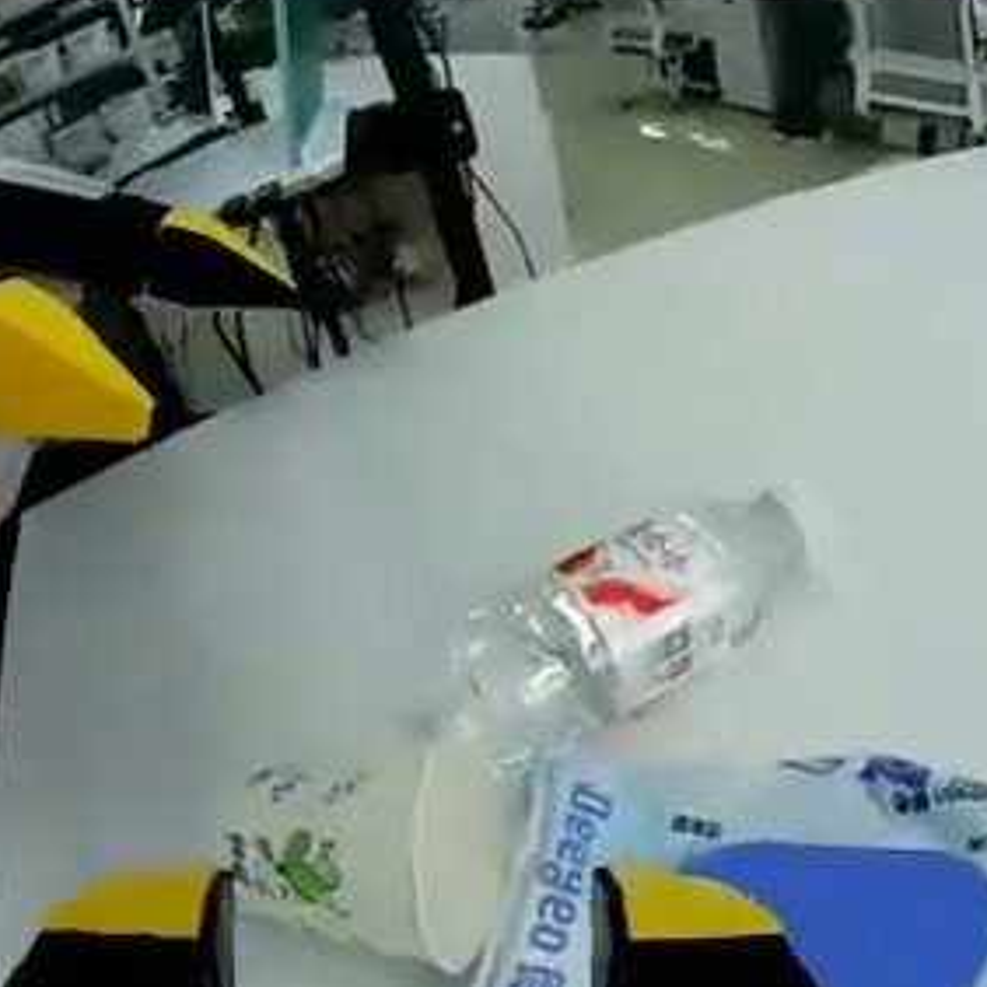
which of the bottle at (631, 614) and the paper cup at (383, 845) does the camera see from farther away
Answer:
the bottle
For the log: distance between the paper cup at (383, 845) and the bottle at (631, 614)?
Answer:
approx. 10.8 cm
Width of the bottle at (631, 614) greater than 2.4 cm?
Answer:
yes
